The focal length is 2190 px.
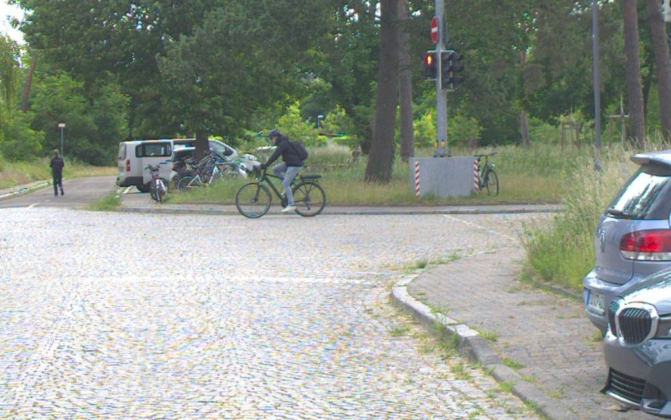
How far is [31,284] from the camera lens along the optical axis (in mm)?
24636

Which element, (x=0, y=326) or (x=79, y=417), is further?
(x=0, y=326)

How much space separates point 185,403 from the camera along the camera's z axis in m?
12.9

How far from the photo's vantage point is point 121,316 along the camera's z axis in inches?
770

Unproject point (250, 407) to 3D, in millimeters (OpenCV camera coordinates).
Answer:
(-492, 1132, 12667)

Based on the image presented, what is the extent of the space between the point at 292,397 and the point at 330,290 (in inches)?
405

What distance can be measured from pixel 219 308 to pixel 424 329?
117 inches

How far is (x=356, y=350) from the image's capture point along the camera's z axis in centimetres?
1634

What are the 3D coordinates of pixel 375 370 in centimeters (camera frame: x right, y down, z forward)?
(27, 108, 1502)

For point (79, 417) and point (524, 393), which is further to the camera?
point (524, 393)

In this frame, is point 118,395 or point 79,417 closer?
point 79,417

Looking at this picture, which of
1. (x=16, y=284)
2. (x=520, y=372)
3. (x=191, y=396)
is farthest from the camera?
(x=16, y=284)

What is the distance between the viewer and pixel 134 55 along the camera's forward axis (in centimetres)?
6862

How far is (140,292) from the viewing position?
2278cm

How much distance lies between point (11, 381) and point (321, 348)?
3.01m

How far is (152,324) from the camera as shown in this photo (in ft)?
61.7

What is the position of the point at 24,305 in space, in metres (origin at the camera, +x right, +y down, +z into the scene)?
(-3.03, 0.93, 21.30)

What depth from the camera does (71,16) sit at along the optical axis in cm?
6889

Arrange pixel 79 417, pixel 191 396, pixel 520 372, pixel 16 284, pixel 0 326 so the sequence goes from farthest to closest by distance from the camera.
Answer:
1. pixel 16 284
2. pixel 0 326
3. pixel 520 372
4. pixel 191 396
5. pixel 79 417

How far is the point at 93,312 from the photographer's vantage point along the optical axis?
2019 centimetres

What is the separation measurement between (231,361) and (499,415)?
3.21 metres

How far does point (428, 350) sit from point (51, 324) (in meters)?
3.79

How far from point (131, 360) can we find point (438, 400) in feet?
10.5
